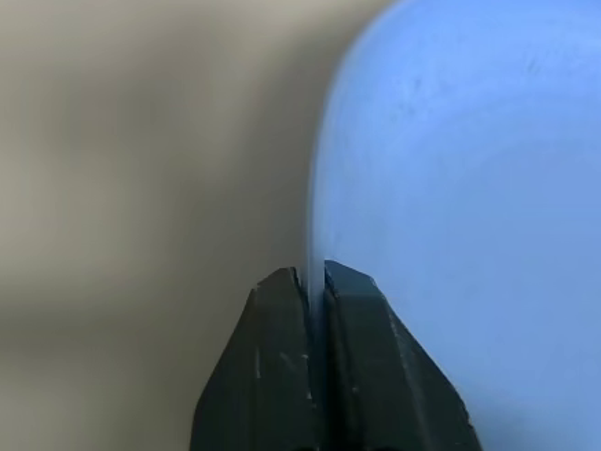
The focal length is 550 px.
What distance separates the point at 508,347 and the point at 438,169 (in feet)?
0.144

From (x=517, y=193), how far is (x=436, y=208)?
0.026 meters

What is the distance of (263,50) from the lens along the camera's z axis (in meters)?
0.132

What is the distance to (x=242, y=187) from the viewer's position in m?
0.116

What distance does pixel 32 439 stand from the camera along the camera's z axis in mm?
86

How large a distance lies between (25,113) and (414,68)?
91 mm

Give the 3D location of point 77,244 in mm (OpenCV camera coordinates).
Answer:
(-44, 4, 104)

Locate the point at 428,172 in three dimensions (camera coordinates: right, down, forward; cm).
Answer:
(3.0, -1.3, 13.2)

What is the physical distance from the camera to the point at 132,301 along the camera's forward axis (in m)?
0.101

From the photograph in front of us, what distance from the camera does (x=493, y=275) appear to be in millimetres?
126

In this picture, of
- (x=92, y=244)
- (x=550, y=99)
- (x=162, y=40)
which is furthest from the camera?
(x=550, y=99)

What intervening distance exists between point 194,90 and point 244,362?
7.7 centimetres

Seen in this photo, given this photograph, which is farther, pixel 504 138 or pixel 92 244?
pixel 504 138

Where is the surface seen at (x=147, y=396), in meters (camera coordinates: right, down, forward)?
(-0.027, 0.030, 0.092)

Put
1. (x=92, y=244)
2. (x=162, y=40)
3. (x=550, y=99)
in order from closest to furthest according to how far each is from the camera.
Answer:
(x=92, y=244) < (x=162, y=40) < (x=550, y=99)

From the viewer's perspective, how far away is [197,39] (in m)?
0.131

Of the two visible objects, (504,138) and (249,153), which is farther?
(504,138)

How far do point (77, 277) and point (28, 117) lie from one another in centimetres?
3.9

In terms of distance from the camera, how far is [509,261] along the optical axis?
130mm

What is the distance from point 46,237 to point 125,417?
1.55 inches

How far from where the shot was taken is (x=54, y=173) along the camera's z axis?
109mm

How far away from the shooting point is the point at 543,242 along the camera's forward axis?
0.137 m
